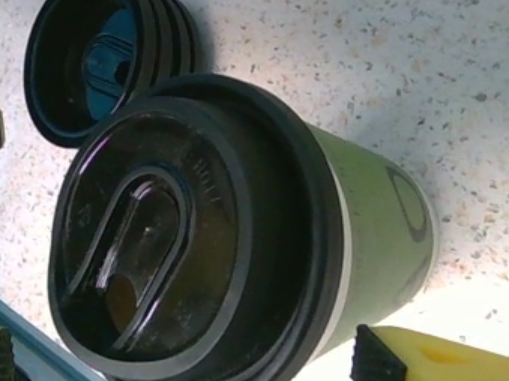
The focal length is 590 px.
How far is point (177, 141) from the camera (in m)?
0.146
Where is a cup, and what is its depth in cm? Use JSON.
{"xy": [228, 237], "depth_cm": 13.3}
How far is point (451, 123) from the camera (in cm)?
22.0
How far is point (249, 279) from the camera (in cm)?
12.2
